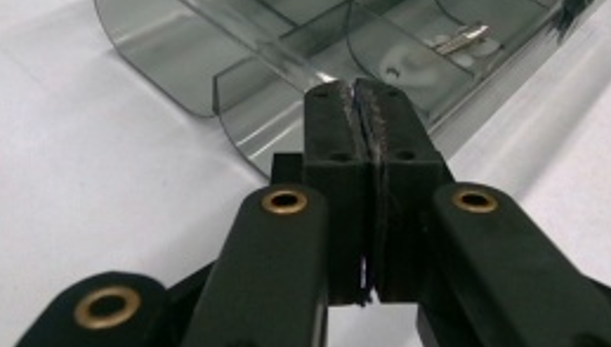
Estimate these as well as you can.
Estimate the distance between the camera and the spot at pixel 100,156.
=> 15.6 centimeters
Camera distance of the spot at pixel 237,114?
=> 15.6 centimeters
Taking 14 centimeters as the threshold, is the spot at pixel 383,270 beyond it from the camera? Yes or no?
=> No
Find the depth of the spot at pixel 145,46.
=> 16.3 centimeters
Give me the depth of the spot at pixel 133,192.
=> 15.0 centimeters
Give me the range from the camera to the spot at pixel 199,50.
=> 14.2 centimeters
What's the camera's distance to the spot at pixel 93,164?
=> 15.4 centimeters
Find the distance between the spot at pixel 383,270 and the spot at pixel 133,192.
=> 8.9 centimeters
